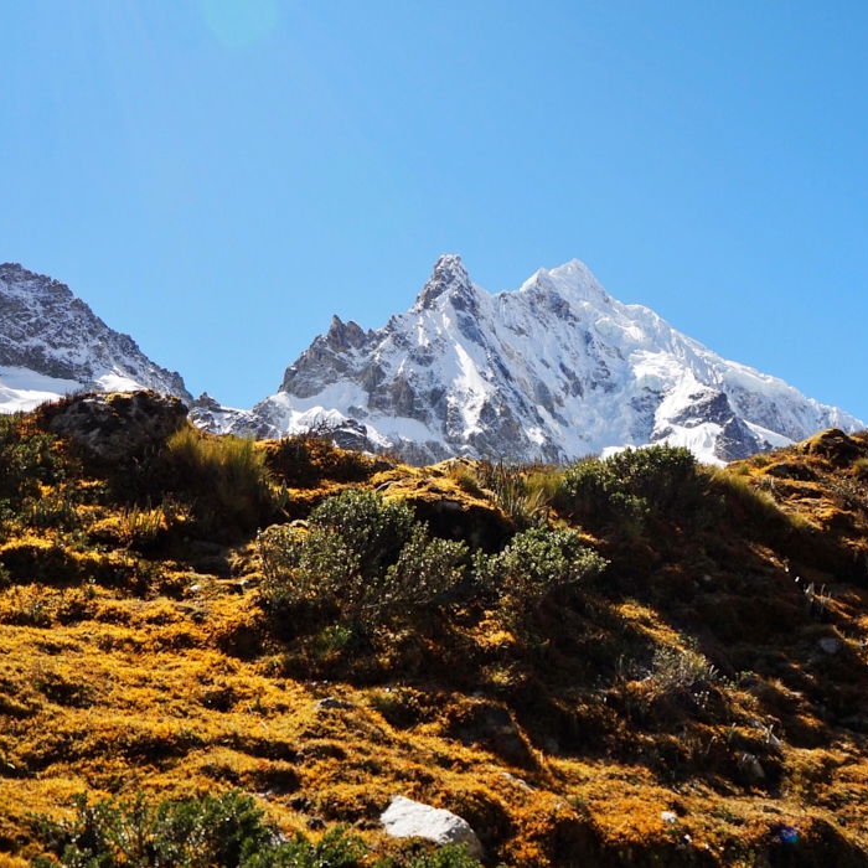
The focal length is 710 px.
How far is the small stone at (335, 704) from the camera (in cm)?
569.5
